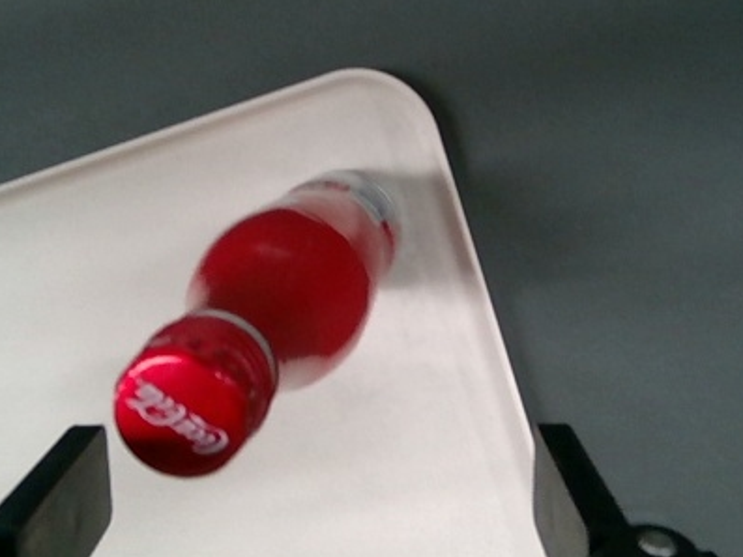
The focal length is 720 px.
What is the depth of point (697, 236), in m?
0.295
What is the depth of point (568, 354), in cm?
30.7
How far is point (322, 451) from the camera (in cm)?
32.4
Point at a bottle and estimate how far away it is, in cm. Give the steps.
Pixel: (281, 292)
Edges: (201, 264), (315, 378)
Apparent span = sqrt((315 - 201)^2 + (378 - 264)^2) = 161 px
Real span: about 4.3 cm
Distance from the camera = focal length * real span / apparent span = 720 * 4.3 / 161 = 19.2 cm
